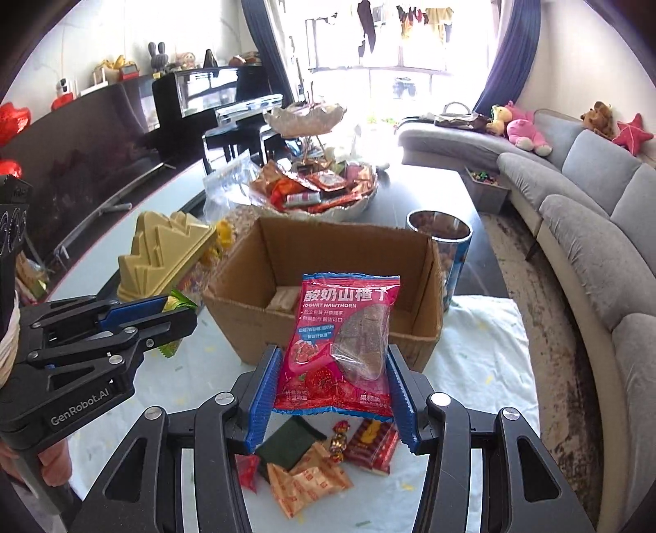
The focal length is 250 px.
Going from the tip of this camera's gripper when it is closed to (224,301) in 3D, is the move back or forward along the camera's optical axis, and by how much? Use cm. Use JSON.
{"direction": "forward", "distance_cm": 9.3}

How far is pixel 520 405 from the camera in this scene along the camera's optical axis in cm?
24.6

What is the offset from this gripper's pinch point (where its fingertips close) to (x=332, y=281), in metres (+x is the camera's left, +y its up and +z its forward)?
(0.001, 0.037, 0.003)

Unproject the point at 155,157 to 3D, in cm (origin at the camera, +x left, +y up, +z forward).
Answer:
(129.5, 91.9, 135.1)

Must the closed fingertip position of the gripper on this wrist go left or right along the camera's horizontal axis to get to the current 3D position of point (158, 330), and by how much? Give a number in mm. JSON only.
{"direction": "left", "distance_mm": 92}

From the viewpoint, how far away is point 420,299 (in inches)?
12.07

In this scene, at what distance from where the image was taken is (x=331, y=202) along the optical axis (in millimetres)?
451

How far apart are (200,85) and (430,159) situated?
1927 millimetres

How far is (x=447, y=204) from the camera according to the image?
2.131ft

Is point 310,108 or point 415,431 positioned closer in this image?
point 415,431

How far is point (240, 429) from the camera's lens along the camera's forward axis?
0.215 feet

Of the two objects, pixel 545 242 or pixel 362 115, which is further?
pixel 362 115

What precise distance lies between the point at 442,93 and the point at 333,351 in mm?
4170

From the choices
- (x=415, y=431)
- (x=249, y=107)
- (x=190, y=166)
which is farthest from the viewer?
(x=249, y=107)

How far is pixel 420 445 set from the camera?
62 mm

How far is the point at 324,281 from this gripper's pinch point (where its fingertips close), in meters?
0.04

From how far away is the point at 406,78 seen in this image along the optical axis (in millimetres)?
2776

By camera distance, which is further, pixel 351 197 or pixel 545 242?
pixel 545 242

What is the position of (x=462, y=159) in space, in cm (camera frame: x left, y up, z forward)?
(-90.6, 85.3, 143.2)

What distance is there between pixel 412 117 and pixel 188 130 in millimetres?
1817

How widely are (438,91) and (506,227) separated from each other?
2921 mm

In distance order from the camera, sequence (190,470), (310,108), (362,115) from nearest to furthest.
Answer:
(190,470) → (310,108) → (362,115)

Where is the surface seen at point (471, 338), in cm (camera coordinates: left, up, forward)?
(-21.2, -8.6, 33.5)

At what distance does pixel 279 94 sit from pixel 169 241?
2.37 metres

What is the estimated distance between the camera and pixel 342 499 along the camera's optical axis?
0.20 meters

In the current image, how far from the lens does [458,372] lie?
0.30 meters

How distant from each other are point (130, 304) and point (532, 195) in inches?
56.93
